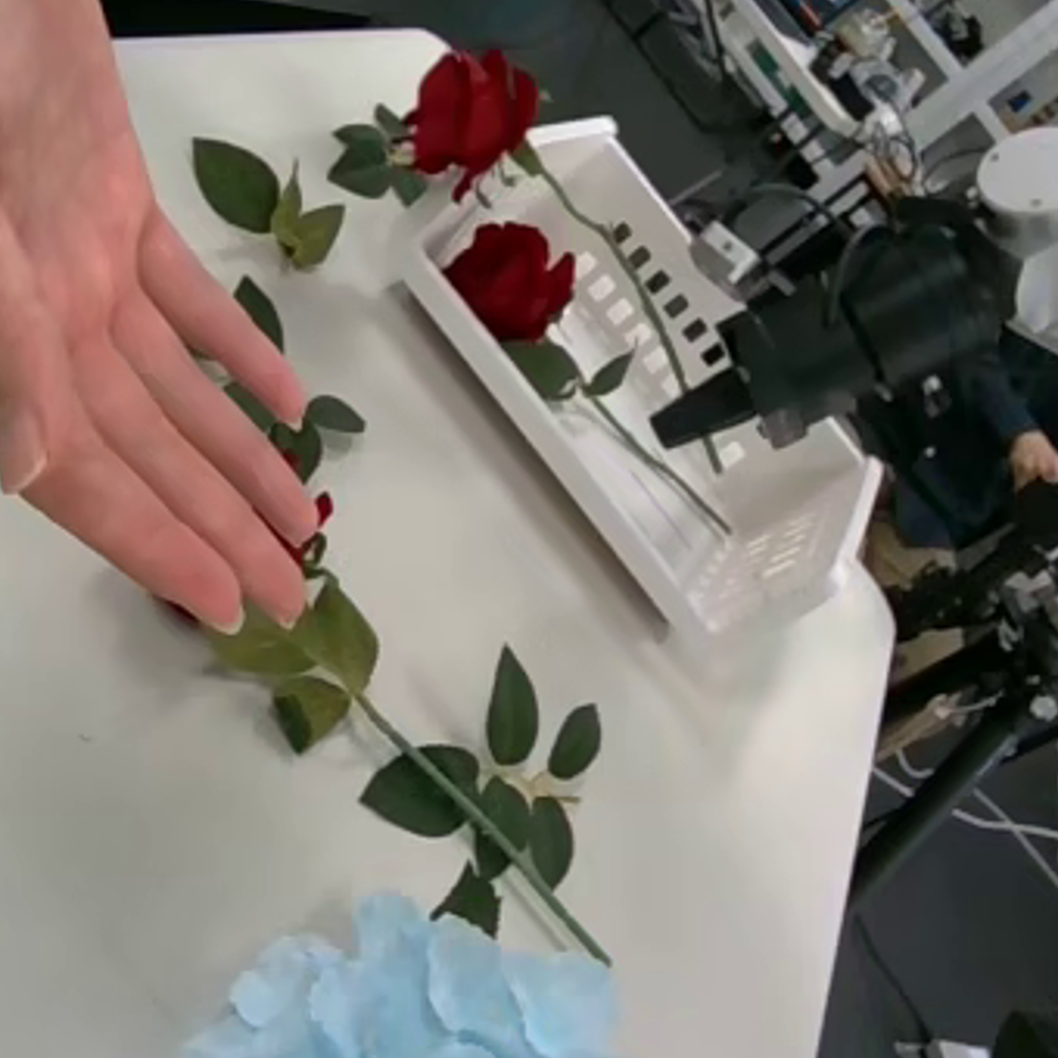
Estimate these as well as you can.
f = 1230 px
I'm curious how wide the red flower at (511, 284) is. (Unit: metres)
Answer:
0.08
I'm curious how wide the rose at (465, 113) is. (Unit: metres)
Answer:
0.07
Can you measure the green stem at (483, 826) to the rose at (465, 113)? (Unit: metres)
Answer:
0.40
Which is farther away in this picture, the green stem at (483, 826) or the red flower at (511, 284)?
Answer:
red flower
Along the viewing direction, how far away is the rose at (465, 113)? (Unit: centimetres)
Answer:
72
